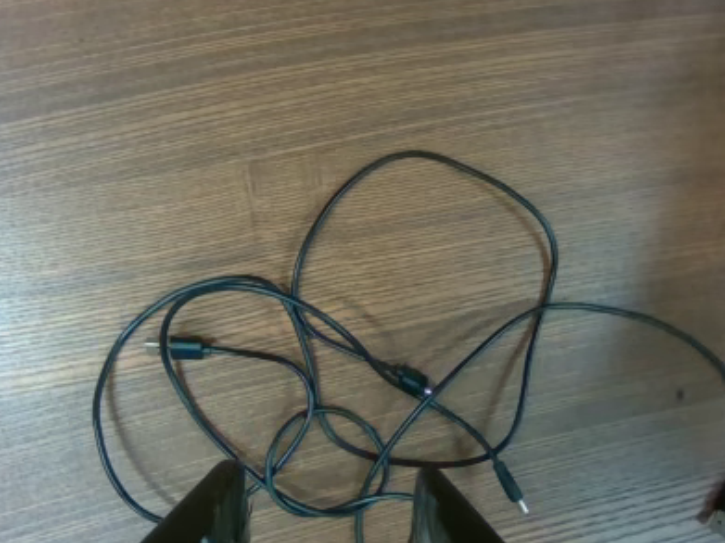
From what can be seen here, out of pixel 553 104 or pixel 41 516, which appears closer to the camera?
pixel 41 516

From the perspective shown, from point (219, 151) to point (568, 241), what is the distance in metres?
0.20

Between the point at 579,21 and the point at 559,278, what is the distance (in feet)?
0.50

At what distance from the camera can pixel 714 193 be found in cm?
37.5

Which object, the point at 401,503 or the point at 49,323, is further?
the point at 401,503

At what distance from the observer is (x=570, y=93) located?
0.36 metres

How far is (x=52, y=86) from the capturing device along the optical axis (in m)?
0.30

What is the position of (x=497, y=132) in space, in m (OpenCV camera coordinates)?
(0.077, -0.079, 0.347)

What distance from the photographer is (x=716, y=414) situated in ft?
1.22

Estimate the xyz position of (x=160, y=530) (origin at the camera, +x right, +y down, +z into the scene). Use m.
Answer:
(-0.024, 0.030, 0.068)

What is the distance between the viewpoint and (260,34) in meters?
0.32

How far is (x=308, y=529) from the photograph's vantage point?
1.046 feet

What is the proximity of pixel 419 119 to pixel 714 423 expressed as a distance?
0.26 meters

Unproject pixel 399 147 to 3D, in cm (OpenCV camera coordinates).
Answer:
(2.0, -6.9, 33.5)

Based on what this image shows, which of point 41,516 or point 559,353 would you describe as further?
point 559,353

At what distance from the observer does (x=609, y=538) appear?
1.161 ft

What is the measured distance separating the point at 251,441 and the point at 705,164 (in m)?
0.32

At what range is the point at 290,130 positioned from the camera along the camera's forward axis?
0.32 metres

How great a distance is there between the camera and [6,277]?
0.29 m

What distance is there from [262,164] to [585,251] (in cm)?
19.2

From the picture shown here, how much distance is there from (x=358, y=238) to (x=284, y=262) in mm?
42
